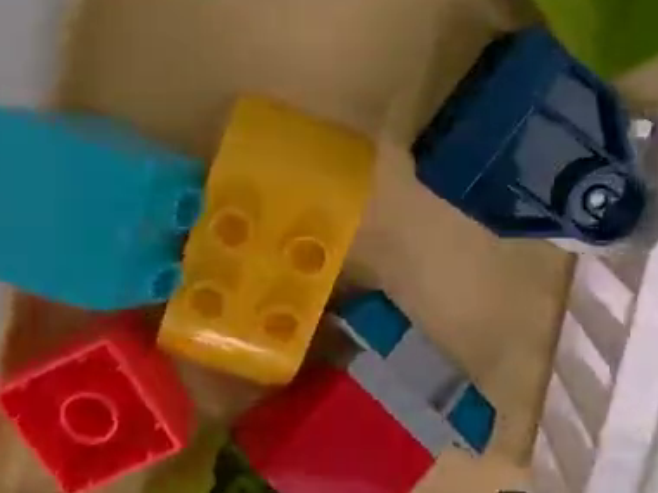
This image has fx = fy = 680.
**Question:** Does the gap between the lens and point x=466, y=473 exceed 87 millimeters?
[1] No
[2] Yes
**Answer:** 2

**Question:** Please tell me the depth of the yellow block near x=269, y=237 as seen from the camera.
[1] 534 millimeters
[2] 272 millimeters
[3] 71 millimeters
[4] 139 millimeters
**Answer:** 4

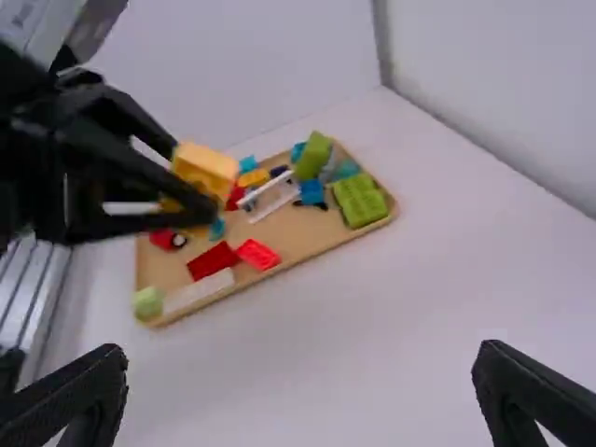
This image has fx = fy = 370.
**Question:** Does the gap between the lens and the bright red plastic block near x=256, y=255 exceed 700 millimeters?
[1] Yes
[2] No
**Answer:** 2

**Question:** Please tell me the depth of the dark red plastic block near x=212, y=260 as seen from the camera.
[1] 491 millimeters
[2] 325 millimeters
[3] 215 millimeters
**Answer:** 1

